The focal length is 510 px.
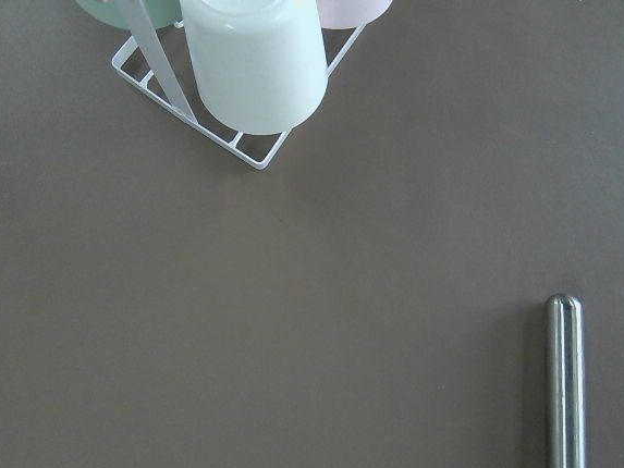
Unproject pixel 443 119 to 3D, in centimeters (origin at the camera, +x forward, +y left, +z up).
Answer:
(38.0, -9.9, 8.6)

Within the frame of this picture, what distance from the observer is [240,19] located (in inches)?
8.33

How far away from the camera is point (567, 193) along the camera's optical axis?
1.238 ft

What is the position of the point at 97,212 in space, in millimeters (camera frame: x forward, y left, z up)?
(357, 152, 15)

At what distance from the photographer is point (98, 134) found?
14.36 inches

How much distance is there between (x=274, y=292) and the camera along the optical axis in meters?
0.356

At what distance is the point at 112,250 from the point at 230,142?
113 millimetres

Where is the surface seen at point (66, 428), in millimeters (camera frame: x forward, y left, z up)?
(336, 163, -130)

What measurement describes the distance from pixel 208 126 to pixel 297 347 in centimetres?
17.1

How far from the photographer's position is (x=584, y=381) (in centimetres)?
34.3

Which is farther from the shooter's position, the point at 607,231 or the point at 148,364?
the point at 607,231

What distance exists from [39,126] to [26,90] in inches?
1.17

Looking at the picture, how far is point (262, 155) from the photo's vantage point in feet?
1.210

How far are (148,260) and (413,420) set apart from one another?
21.4 cm

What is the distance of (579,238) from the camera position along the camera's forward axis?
373 mm

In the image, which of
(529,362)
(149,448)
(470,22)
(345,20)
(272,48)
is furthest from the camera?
(470,22)

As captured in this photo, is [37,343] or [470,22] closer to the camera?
[37,343]

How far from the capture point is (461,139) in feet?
1.242

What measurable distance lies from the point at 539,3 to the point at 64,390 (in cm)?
45.2

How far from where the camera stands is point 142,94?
37.1cm

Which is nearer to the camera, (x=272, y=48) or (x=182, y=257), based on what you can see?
(x=272, y=48)

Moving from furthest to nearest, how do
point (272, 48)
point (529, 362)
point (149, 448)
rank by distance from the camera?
1. point (529, 362)
2. point (149, 448)
3. point (272, 48)

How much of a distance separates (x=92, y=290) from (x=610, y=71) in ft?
1.378
